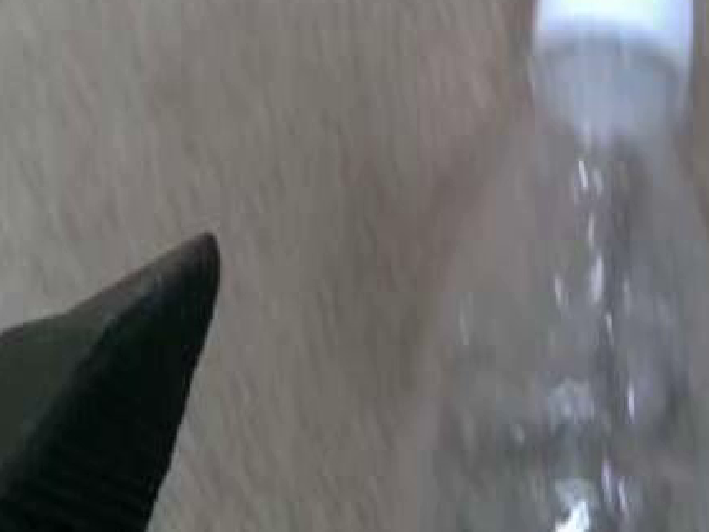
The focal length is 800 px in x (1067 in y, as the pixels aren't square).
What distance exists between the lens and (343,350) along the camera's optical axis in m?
0.164

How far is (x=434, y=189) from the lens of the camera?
16.7 centimetres

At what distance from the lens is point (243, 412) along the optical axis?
0.544 feet

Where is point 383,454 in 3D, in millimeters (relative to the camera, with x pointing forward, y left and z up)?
(160, -6, -28)

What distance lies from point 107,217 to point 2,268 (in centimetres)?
2.3

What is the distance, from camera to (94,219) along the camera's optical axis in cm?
18.0

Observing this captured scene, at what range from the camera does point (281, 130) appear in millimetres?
175

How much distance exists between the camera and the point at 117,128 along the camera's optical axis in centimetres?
18.3

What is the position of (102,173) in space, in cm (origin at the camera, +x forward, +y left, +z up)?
(18.2, 5.2, 1.5)

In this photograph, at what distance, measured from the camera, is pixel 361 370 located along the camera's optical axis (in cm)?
16.2

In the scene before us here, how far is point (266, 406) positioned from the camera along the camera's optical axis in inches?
6.49

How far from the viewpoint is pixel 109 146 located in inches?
7.18

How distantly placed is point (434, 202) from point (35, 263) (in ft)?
0.277

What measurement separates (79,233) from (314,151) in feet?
0.168

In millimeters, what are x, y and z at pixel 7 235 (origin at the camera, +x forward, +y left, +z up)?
(184, 72, 5)
